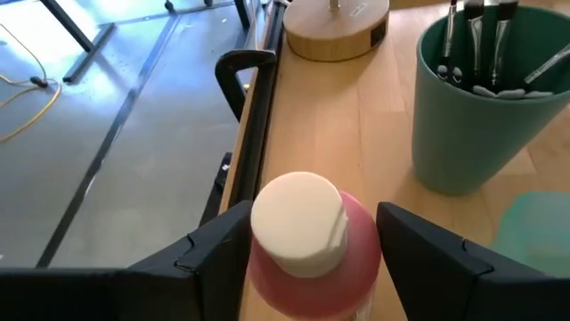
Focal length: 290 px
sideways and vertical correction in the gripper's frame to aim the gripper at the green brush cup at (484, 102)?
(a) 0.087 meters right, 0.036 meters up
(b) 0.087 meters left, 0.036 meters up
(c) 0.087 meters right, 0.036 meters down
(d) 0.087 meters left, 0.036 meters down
a
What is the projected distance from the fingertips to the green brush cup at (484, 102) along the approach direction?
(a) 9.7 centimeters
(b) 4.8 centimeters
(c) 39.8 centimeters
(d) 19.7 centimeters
b
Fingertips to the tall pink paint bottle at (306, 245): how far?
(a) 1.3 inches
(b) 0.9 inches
a
